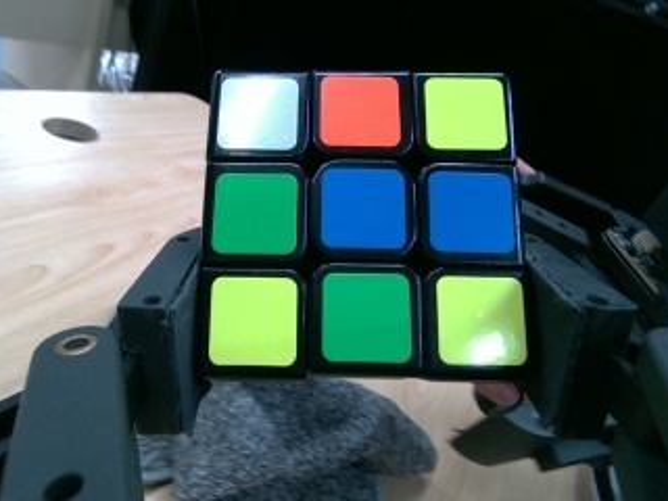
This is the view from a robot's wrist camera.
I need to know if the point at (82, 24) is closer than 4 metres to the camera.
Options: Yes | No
Yes
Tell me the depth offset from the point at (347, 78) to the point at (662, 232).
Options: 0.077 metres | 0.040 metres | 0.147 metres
0.077 metres
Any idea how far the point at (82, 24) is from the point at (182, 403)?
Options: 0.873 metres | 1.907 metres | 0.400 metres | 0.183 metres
1.907 metres
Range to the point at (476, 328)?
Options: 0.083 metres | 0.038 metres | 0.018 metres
0.083 metres
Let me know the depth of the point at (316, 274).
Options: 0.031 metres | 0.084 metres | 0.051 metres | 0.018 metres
0.084 metres
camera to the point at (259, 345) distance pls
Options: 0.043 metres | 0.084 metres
0.084 metres
